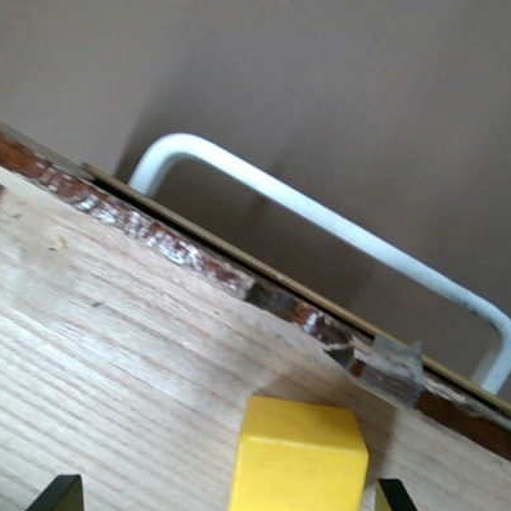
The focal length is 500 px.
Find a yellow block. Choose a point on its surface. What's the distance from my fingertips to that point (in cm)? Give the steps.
Where the fingertips would meet: at (233, 491), depth ≈ 16.4 cm
Yellow block: at (302, 461), depth ≈ 18.6 cm
Forward = object depth − fingertip depth = 18.6 − 16.4 = 2.2 cm
Right of the fingertips ≈ 2.4 cm
Down from the fingertips ≈ -0.3 cm
Total distance = √(forward² + right² + down²) = √(2.2² + 2.4² + (-0.3)²) = 3.3 cm
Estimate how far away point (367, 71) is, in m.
0.310
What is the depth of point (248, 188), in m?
0.329
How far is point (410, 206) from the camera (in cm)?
32.3
